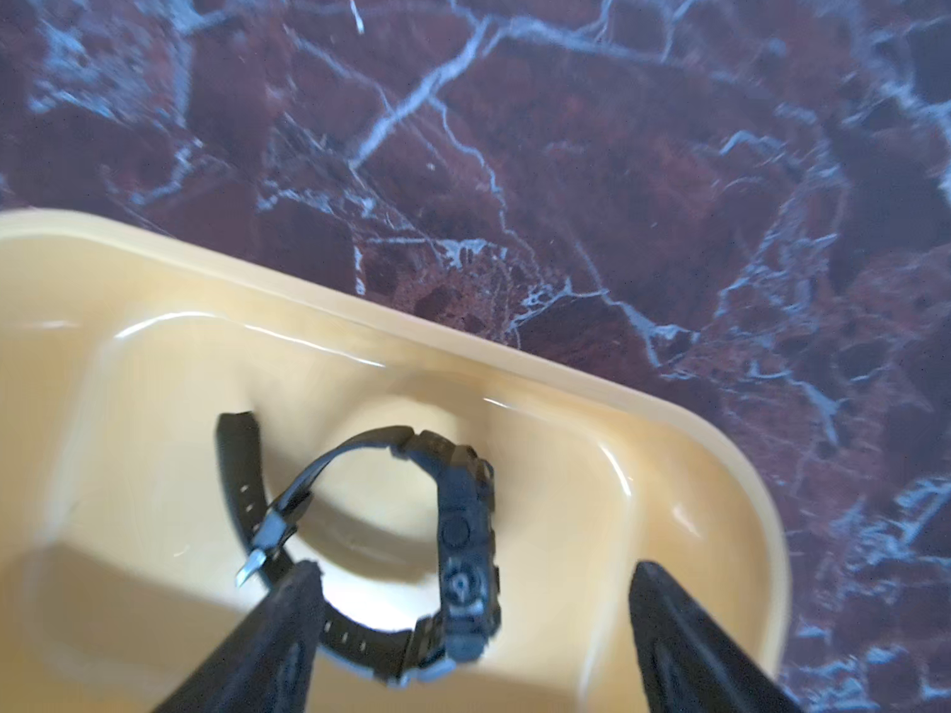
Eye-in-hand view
L/R offset to the black watch @ (461, 533):
Left 4 mm.
fingertip plane to the black watch @ (461, 533):
23 mm.
the yellow storage box @ (79, 364) distance from fingertips:
158 mm.
